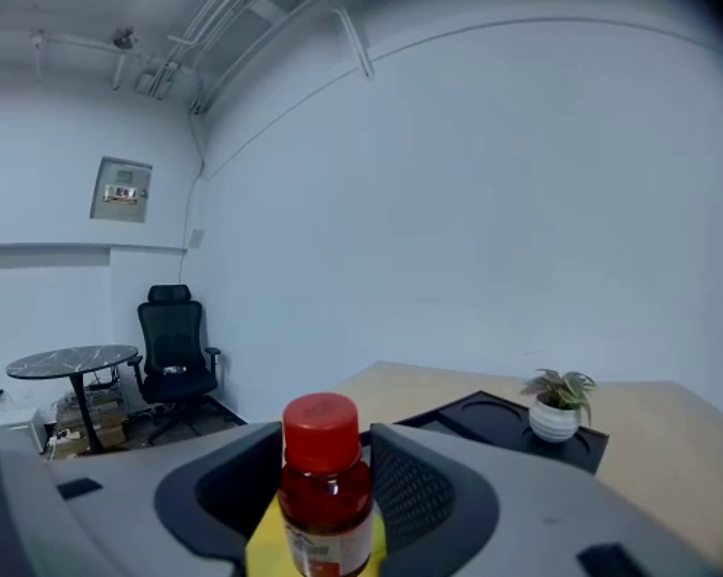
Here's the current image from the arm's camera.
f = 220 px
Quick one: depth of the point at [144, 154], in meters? 1.267 m
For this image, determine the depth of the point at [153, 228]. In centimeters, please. 138.5 cm
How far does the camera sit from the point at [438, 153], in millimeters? 741 mm
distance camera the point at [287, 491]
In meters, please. 0.069 m
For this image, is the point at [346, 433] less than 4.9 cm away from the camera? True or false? false
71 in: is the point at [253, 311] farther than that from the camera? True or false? false
